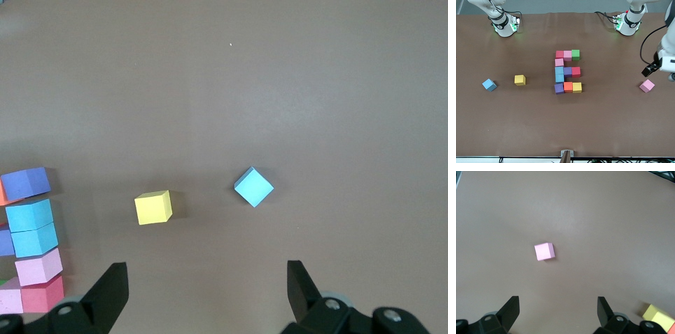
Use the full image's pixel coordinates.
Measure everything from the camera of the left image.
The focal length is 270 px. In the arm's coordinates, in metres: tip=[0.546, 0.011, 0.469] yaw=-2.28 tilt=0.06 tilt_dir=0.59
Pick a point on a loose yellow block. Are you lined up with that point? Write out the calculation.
Loose yellow block: pixel (153, 206)
Where the gripper would land: (231, 173)
Error right in the picture ≈ -0.166 m
Error up in the picture ≈ -0.063 m
Picture right, in the arm's axes = (cos(yaw), sin(yaw)) = (cos(-2.28), sin(-2.28)) = (-0.651, -0.759)
Picture up, in the arm's axes = (-sin(yaw), cos(yaw)) = (0.759, -0.651)
Move = error right · picture right + error up · picture up = -0.166 · (-0.651, -0.759) + (-0.063) · (0.759, -0.651) = (0.060, 0.167) m
New position = tip + move = (0.546, 0.011) + (0.060, 0.167) = (0.606, 0.178) m
Length of the move = √(0.060² + 0.167²) = 0.177 m
Lined up (within 0.02 m)? 0.177 ≥ 0.02, so no
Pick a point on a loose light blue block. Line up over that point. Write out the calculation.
Loose light blue block: pixel (252, 187)
Where the gripper would land: (231, 173)
Error right in the picture ≈ 0.049 m
Error up in the picture ≈ -0.021 m
Picture right, in the arm's axes = (cos(yaw), sin(yaw)) = (cos(-2.28), sin(-2.28)) = (-0.651, -0.759)
Picture up, in the arm's axes = (-sin(yaw), cos(yaw)) = (0.759, -0.651)
Move = error right · picture right + error up · picture up = 0.049 · (-0.651, -0.759) + (-0.021) · (0.759, -0.651) = (-0.048, -0.024) m
New position = tip + move = (0.546, 0.011) + (-0.048, -0.024) = (0.498, -0.013) m
Length of the move = √((-0.048)² + (-0.024)²) = 0.054 m
Already lined up (within 0.02 m)? 0.054 ≥ 0.02, so no
